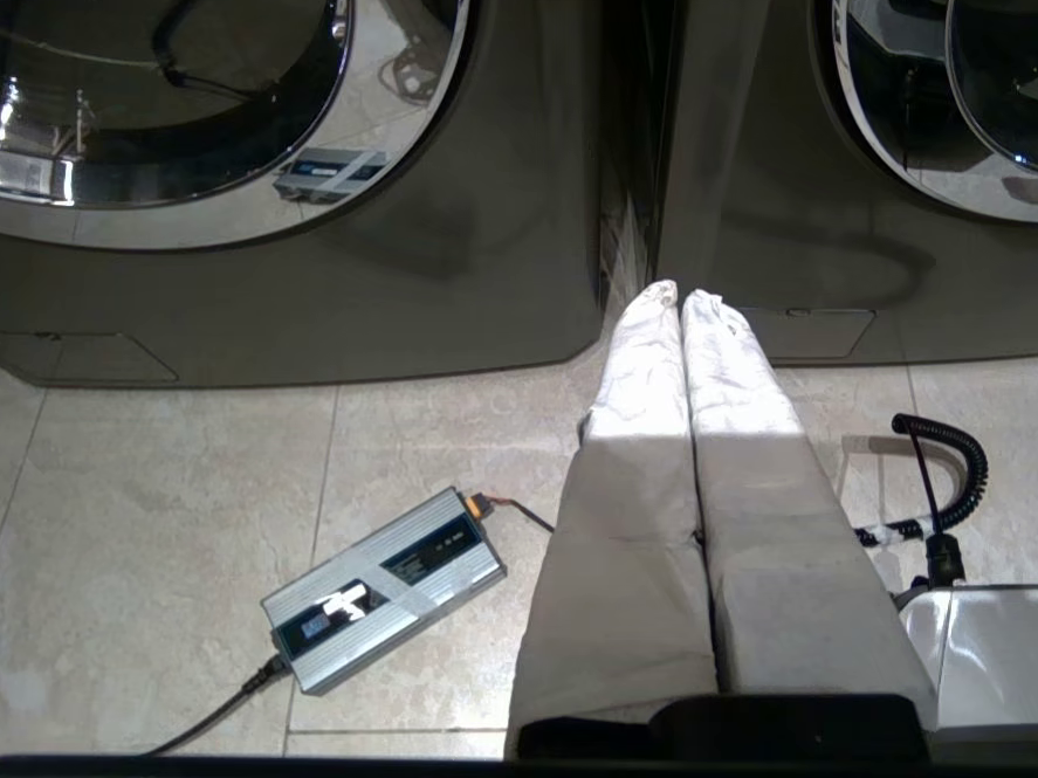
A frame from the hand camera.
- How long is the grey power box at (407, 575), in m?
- I'd put the grey power box at (407, 575) at 0.215 m.
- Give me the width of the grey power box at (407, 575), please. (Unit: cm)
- I'd put it at 10.4 cm.
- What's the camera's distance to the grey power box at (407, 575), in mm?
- Its depth is about 750 mm.
